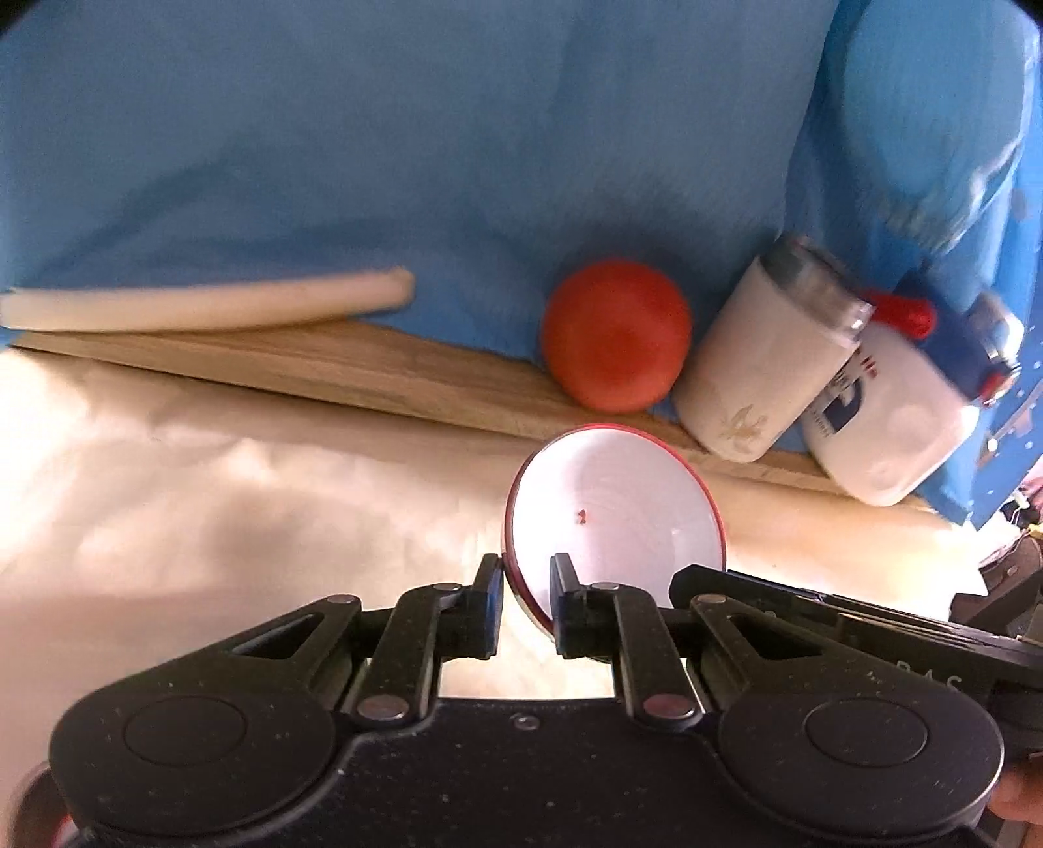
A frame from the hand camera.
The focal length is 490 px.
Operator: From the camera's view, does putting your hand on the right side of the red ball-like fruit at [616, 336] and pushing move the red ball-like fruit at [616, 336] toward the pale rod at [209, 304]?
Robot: yes
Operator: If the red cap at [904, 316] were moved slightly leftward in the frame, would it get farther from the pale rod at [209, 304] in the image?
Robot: no
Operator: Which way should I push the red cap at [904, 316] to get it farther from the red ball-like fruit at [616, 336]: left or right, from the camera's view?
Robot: right
